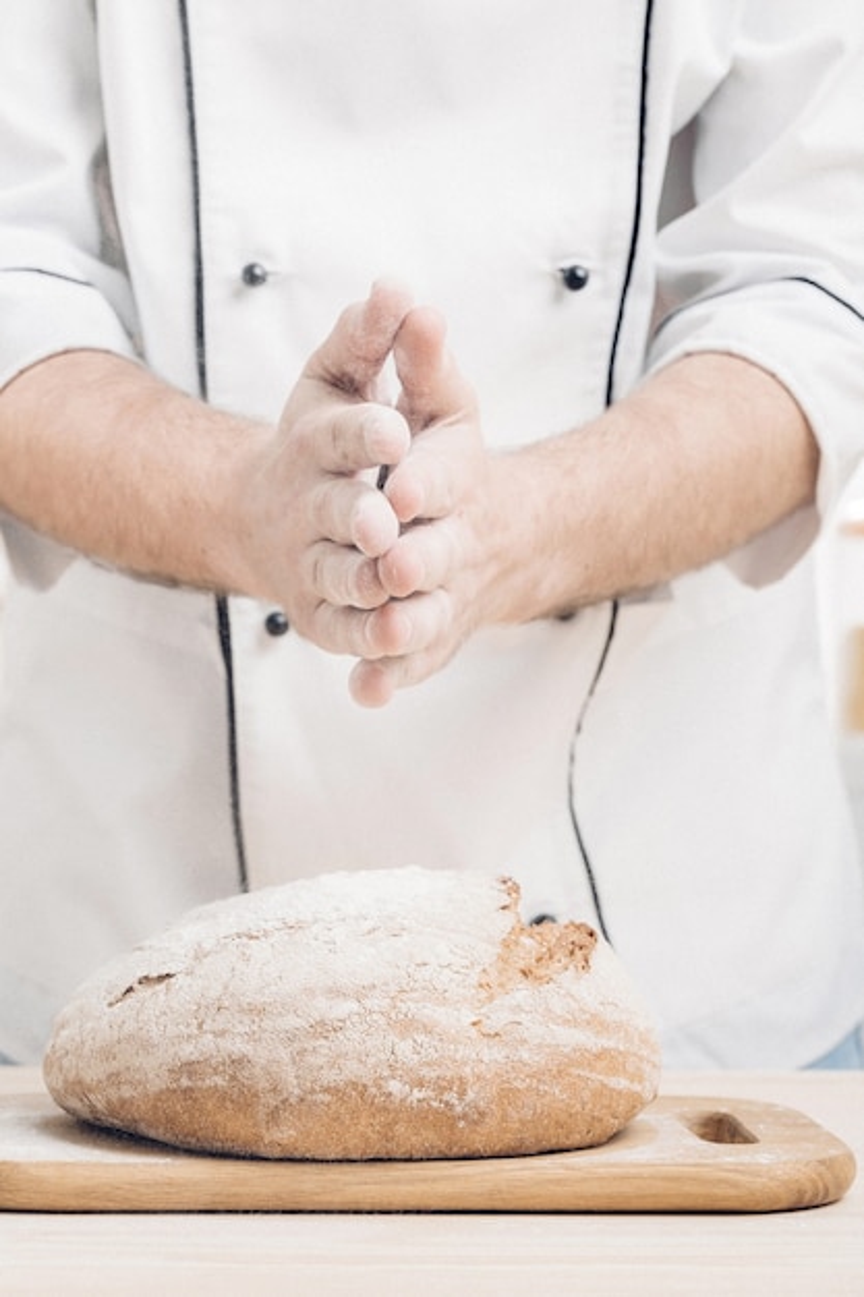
[INFO] est. length of the loaf of bread near <359, 1026>: 0.9ft
